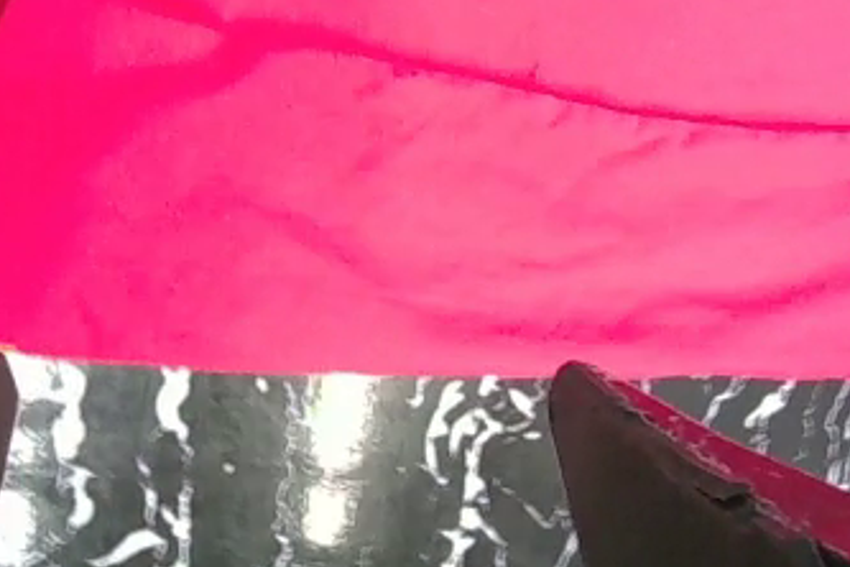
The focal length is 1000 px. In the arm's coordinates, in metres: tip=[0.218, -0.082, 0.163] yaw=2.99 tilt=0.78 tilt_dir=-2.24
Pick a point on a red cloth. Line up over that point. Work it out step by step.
Red cloth: pixel (514, 1)
Going straight down, the gripper lands at: (56, 219)
Gap right in the picture ~ 0.159 m
Gap up in the picture ~ 0.064 m
Picture right, in the arm's axes = (cos(yaw), sin(yaw)) = (cos(2.99), sin(2.99)) = (-0.989, 0.151)
Picture up, in the arm's axes = (-sin(yaw), cos(yaw)) = (-0.151, -0.989)
Move = gap right * picture right + gap up * picture up = 0.159 * (-0.989, 0.151) + 0.064 * (-0.151, -0.989) = (-0.167, -0.039) m
Target = tip + move = (0.218, -0.082) + (-0.167, -0.039) = (0.051, -0.121) m
Length of the move = sqrt((-0.167)**2 + (-0.039)**2) = 0.171 m
Lined up to begin with (within 0.02 m)? 0.171 >= 0.02, so no
